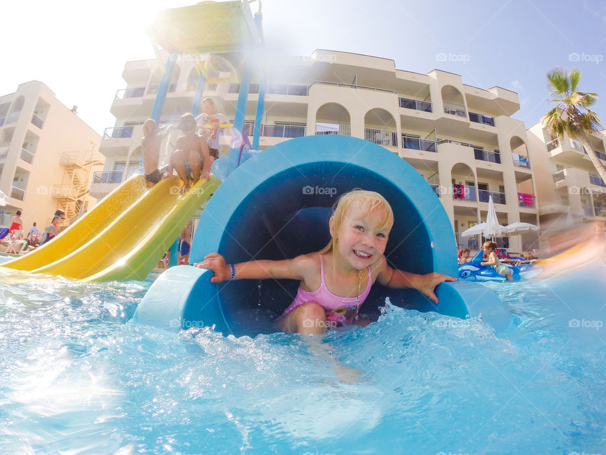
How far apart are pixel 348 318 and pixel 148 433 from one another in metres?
1.65

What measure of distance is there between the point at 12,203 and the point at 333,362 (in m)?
24.4

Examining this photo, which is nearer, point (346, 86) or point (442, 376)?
point (442, 376)

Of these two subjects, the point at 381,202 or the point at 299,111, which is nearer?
the point at 381,202

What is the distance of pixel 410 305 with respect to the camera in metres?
2.47

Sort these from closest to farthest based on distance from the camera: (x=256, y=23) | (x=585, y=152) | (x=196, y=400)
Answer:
(x=196, y=400), (x=256, y=23), (x=585, y=152)

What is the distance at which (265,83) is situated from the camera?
7322 millimetres

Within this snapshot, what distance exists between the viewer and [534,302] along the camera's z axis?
371 centimetres

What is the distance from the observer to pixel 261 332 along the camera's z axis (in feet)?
7.47

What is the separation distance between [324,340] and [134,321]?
111cm

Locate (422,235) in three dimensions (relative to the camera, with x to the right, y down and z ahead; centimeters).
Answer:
(84, 6, 227)

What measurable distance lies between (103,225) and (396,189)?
466 centimetres

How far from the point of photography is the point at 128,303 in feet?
8.88

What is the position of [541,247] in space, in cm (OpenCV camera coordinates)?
(1296, 107, 1737)

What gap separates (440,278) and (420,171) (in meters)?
16.3

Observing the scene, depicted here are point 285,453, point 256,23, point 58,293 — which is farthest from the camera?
point 256,23

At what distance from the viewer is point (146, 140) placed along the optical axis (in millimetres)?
5351

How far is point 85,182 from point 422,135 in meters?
22.7

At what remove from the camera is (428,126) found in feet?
59.0

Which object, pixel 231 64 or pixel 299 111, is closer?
pixel 231 64

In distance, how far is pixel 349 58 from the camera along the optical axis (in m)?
16.9

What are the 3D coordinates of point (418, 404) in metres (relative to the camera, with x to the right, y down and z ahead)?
(0.39, 0.60, 1.08)

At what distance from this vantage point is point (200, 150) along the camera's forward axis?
488cm
